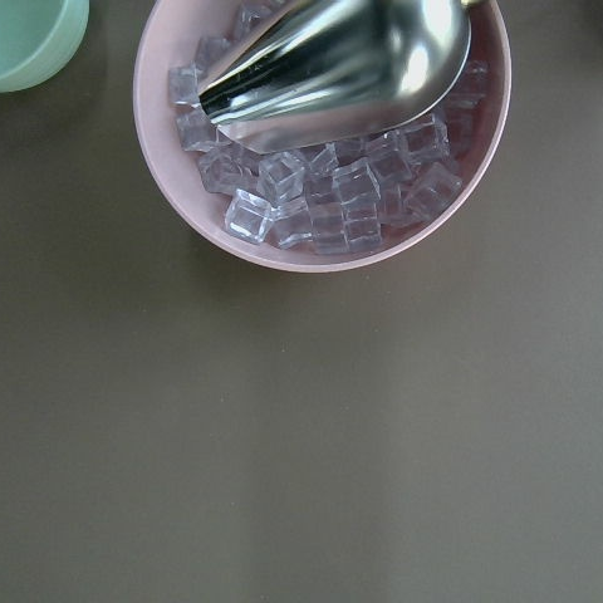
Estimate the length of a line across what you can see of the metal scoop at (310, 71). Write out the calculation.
Real size ≈ 15.7 cm
Opposite edges: (198, 90), (469, 45)
Apparent size = √((469 − 198)² + (90 − 45)²) = 275 px
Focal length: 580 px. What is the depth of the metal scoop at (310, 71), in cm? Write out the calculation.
Depth = focal length × real size ÷ apparent size = 580 × 15.7 ÷ 275 = 33.1 cm
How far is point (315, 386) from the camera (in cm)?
39.9
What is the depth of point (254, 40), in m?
0.317
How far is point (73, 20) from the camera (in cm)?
40.0
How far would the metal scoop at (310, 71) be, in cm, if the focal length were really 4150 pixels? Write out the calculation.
Depth = focal length × real size ÷ apparent size = 4150 × 15.7 ÷ 275 = 236.9 cm
